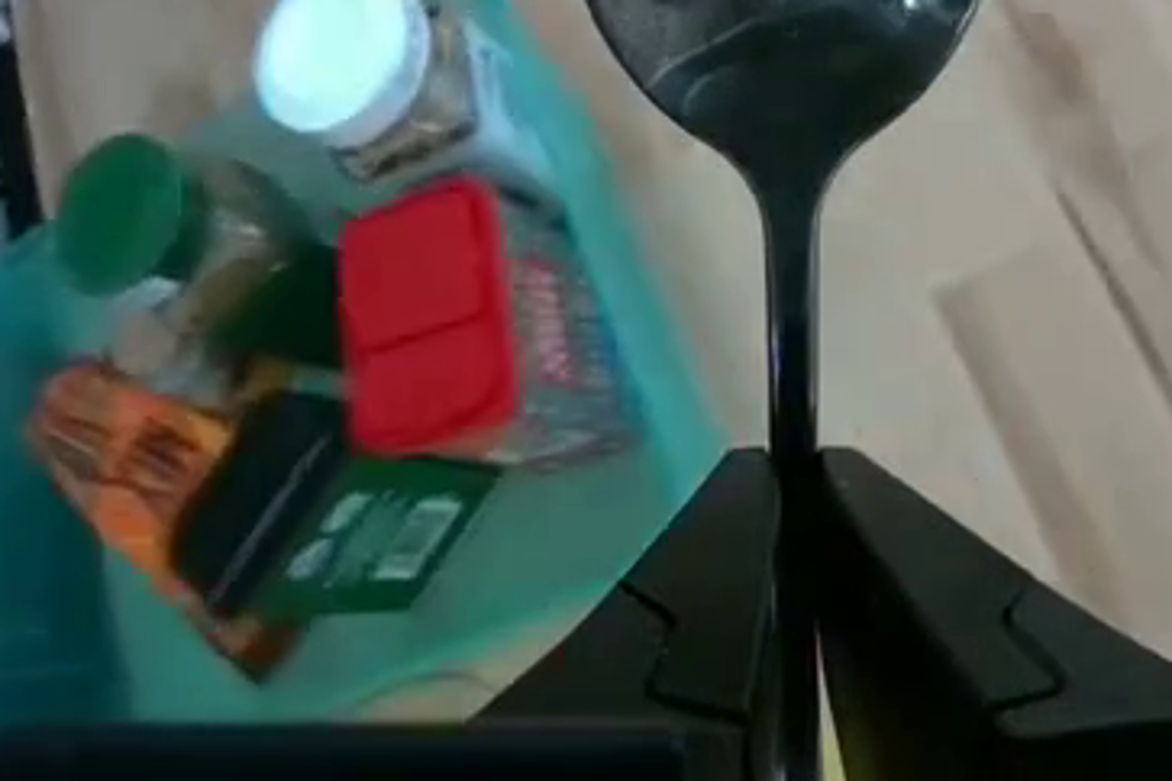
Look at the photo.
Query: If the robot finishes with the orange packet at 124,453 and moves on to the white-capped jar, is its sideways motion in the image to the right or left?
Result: right
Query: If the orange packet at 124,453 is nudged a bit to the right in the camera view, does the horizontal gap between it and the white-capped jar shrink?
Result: yes
